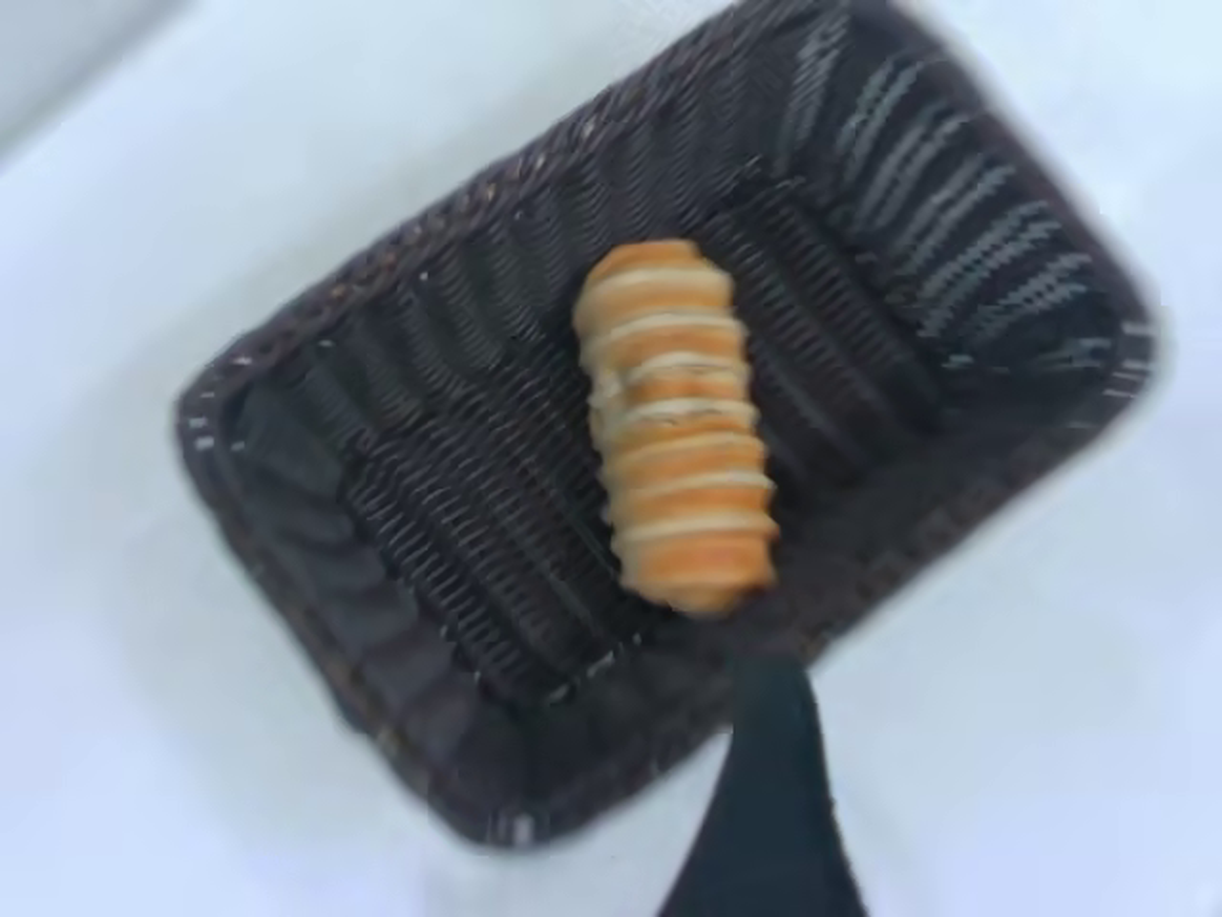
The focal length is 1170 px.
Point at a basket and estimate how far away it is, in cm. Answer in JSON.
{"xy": [384, 516], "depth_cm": 50.3}
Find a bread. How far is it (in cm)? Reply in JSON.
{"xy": [678, 451], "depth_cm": 46.0}
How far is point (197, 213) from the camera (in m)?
0.519
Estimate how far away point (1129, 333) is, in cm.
43.3
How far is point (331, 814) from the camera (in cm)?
46.0
